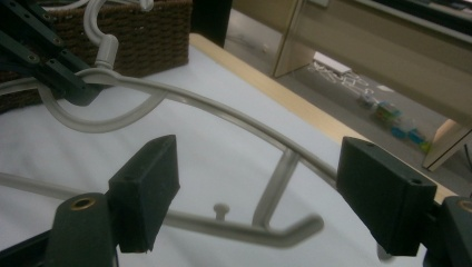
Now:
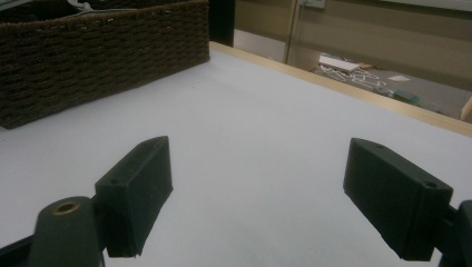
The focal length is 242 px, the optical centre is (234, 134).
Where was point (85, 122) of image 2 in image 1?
[28, 132]
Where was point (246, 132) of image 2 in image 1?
[204, 169]
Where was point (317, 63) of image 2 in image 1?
[311, 60]
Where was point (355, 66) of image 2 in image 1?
[348, 69]
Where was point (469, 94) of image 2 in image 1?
[446, 115]
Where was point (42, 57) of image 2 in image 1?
out of view
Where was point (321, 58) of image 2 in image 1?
[316, 55]
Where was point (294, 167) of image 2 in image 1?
[243, 221]
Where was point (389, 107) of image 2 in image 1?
hidden
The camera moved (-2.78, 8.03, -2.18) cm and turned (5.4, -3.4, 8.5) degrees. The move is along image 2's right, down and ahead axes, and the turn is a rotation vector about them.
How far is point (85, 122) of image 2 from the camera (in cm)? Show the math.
Same point in image 1: (28, 132)
Lens distortion: small
With the camera's turn undone = (28, 132) rotated by (-5.4, 3.4, -8.5) degrees = (53, 183)
Disparity in y = 183 − 122 = 61 px
Pixels from centre = 183 − 134 = 49 px
Depth = (focal length × move down − pixels from centre × move ahead) ÷ disparity = (242 × 8.03 − 49 × (-2.18)) ÷ 61 = (1943.26 − (-106.82)) ÷ 61 = 2050.08 ÷ 61 = 33.6 cm
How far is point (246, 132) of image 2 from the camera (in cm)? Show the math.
Same point in image 1: (204, 169)
Lens distortion: small
With the camera's turn undone = (204, 169) rotated by (-5.4, 3.4, -8.5) degrees = (225, 195)
Disparity in y = 195 − 132 = 63 px
Pixels from centre = 195 − 134 = 61 px
Depth = (focal length × move down − pixels from centre × move ahead) ÷ disparity = (242 × 8.03 − 61 × (-2.18)) ÷ 63 = (1943.26 − (-132.98)) ÷ 63 = 2076.24 ÷ 63 = 33.0 cm
